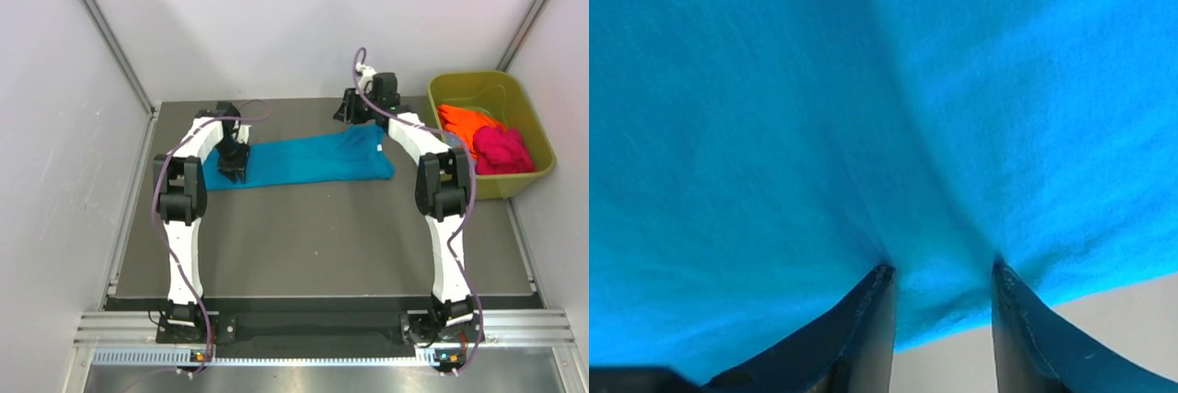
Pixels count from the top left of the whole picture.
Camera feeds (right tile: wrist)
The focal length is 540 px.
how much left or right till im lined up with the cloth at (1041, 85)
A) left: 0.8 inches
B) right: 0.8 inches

B

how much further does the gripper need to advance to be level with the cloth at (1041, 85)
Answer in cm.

1.0 centimetres.

